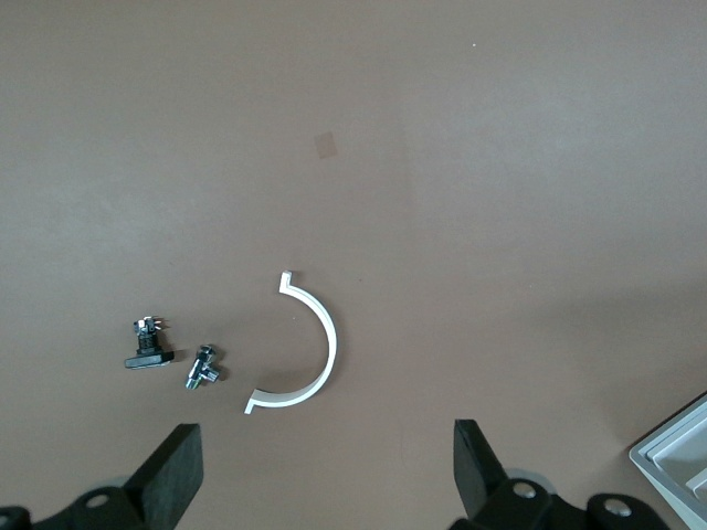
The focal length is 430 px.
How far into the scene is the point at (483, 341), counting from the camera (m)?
The camera is 0.554 m from the point at (483, 341).
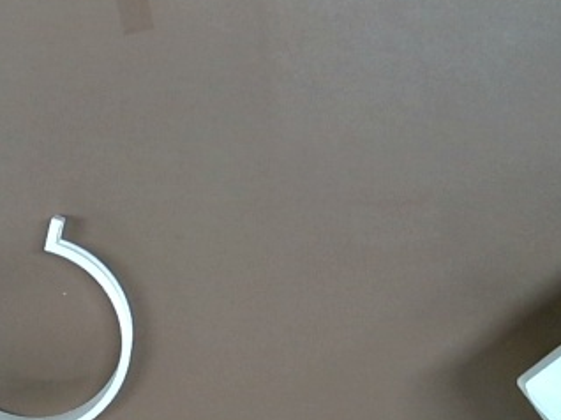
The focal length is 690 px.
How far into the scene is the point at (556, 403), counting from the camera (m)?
The camera is 0.512 m from the point at (556, 403).
